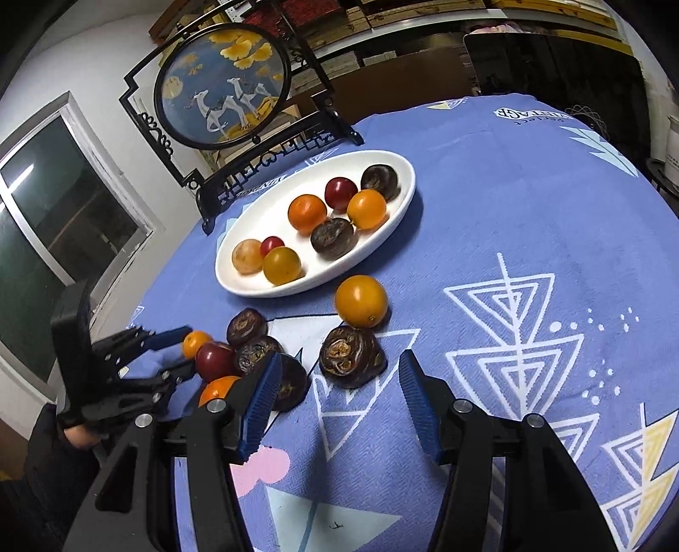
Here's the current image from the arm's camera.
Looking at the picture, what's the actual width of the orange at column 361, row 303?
0.036 m.

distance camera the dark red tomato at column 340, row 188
0.268 m.

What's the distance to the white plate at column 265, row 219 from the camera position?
0.366 m.

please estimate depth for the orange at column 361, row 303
0.169 m.

